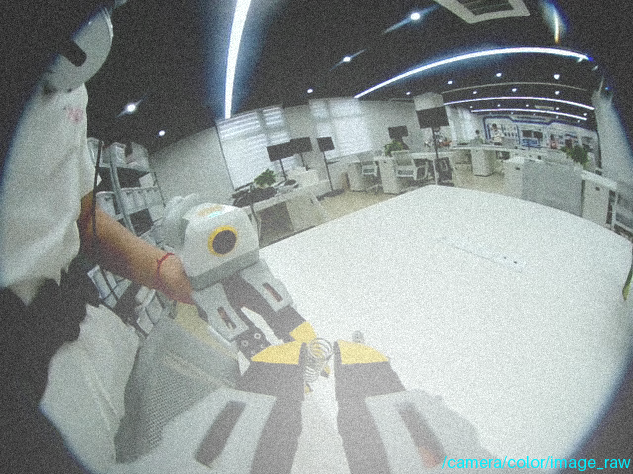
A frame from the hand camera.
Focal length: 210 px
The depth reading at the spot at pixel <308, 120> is 441 centimetres.
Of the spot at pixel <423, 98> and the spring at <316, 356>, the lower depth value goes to the spring at <316, 356>.
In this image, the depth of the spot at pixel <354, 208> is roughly 364 centimetres.
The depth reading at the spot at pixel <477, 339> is 23 centimetres.
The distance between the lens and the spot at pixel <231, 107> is 302 centimetres.
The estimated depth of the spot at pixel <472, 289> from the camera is 33 centimetres.
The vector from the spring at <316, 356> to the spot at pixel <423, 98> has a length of 665 centimetres.
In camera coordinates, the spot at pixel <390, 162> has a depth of 354 centimetres.
